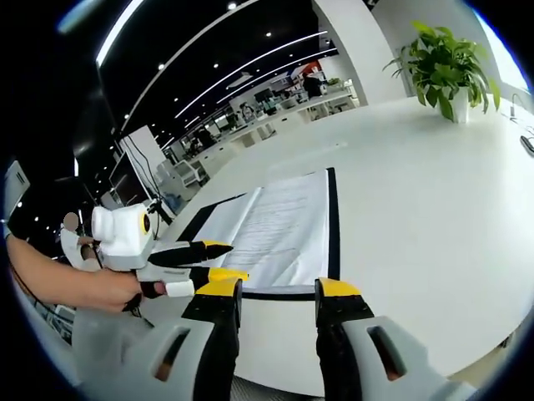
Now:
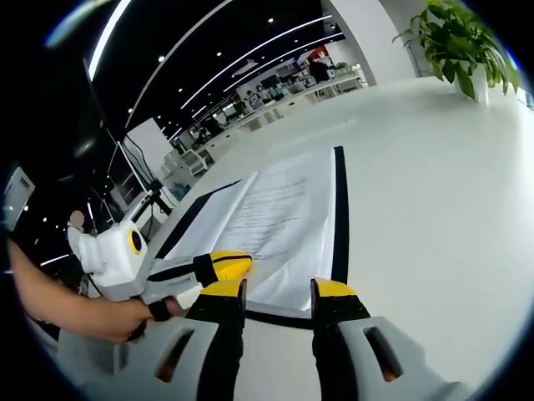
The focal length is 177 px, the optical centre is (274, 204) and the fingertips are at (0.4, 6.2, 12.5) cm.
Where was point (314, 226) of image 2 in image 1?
[315, 233]
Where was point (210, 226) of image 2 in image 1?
[223, 232]
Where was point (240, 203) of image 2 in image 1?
[249, 213]
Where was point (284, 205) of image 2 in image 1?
[289, 215]
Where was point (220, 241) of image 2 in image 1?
[235, 242]
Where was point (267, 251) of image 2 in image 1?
[278, 249]
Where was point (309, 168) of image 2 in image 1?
[307, 186]
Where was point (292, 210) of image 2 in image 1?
[296, 219]
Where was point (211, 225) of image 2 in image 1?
[223, 230]
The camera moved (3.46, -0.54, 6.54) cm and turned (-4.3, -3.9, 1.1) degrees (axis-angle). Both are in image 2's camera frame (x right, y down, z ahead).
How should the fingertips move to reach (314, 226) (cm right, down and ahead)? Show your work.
In image 1: (315, 233)
Lens distortion: small
Corrected for the turn = (315, 233) rotated by (4.3, 3.9, -1.1) degrees = (328, 219)
Shift in x = 328 − 314 = 14 px
Pixels from centre = 328 − 274 = 54 px
Depth = (focal length × move right − pixels from centre × move ahead) ÷ shift = (177 × 3.46 − 54 × 6.54) ÷ 14 = (612.42 − 353.16) ÷ 14 = 259.26 ÷ 14 = 18.5 cm
Right of the camera ≈ 4.4 cm
Down from the camera ≈ 2.4 cm
Offset = (right, down, depth) − fingertips = (4.4, 2.4, 18.5) − (0.4, 6.2, 12.5) = (4.0, -3.8, 6.0) cm
If I closed now, would that point be between the fingertips? no
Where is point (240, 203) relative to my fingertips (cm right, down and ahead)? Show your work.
In image 1: (249, 213)
Lens distortion: small
Corrected for the turn = (249, 213) rotated by (4.3, 3.9, -1.1) degrees = (261, 200)
Shift in x = 261 − 240 = 21 px
Pixels from centre = 261 − 274 = -13 px
Depth = (focal length × move right − pixels from centre × move ahead) ÷ shift = (177 × 3.46 − (-13) × 6.54) ÷ 21 = (612.42 − (-85.02)) ÷ 21 = 697.44 ÷ 21 = 33.2 cm
Right of the camera = (x − centre x) × depth ÷ focal length = (240 − 274) × 33.2 ÷ 177 = -6.4 cm
Down from the camera = (y − centre y) × depth ÷ focal length = (203 − 204) × 33.2 ÷ 177 = -0.2 cm
Offset = (right, down, depth) − fingertips = (-6.4, -0.2, 33.2) − (0.4, 6.2, 12.5) = (-6.8, -6.4, 20.7) cm
If I closed now, would that point be between the fingertips? no
